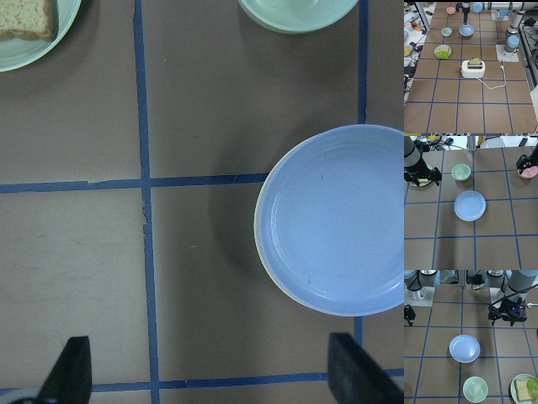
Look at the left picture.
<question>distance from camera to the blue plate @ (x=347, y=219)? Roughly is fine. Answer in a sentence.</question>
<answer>That's 44 cm.</answer>
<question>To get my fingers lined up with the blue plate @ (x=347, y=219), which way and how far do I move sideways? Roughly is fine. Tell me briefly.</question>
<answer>Estimate: 18 cm to the right.</answer>
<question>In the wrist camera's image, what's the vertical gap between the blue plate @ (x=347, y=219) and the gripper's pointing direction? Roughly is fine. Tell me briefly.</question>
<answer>1 cm up.</answer>
